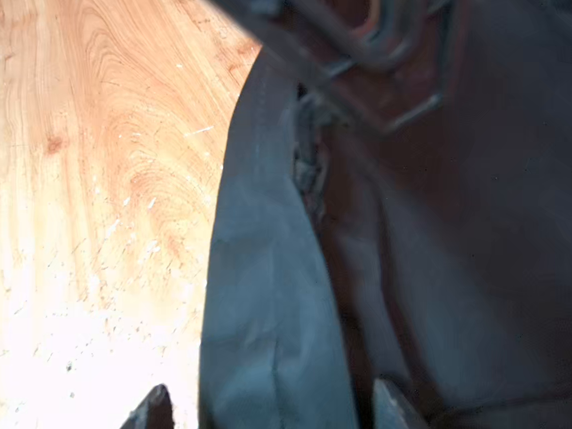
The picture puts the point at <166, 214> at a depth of 20 cm.
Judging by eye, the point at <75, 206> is 21 cm from the camera.
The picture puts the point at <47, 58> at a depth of 29 cm.
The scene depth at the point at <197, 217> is 20 cm.
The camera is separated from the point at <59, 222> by 20 cm.
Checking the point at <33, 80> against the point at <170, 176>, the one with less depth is the point at <170, 176>.
